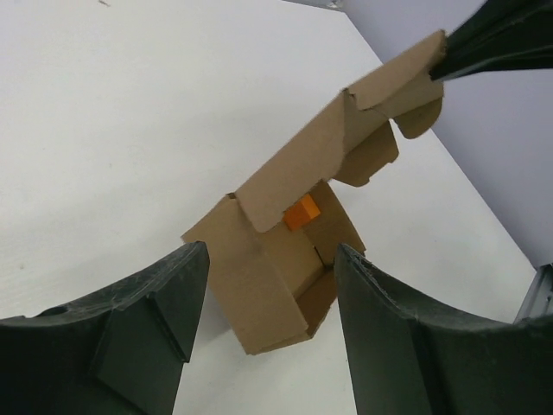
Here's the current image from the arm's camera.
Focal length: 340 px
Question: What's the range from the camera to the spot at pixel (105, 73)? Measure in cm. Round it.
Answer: around 35 centimeters

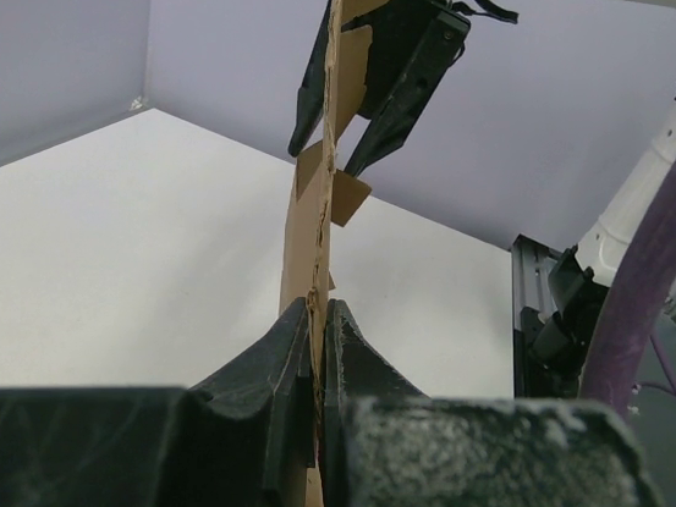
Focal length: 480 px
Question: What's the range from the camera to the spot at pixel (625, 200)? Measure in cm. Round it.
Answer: around 48 centimeters

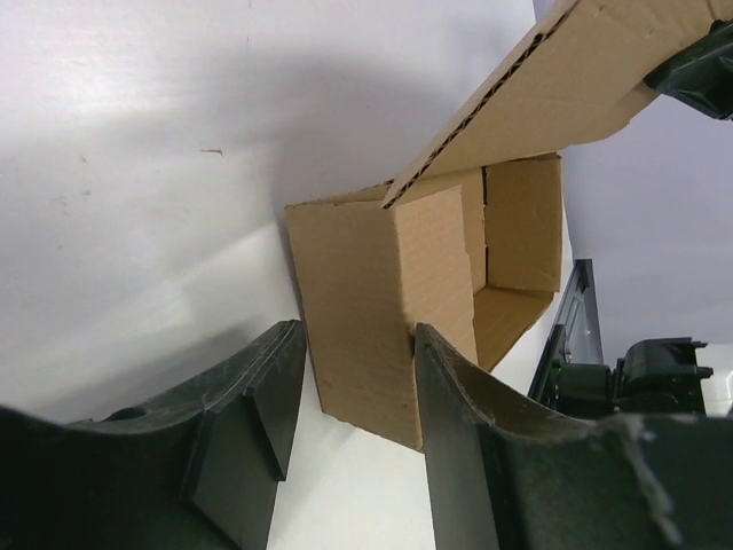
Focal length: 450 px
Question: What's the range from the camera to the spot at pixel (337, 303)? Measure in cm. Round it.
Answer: around 17 centimeters

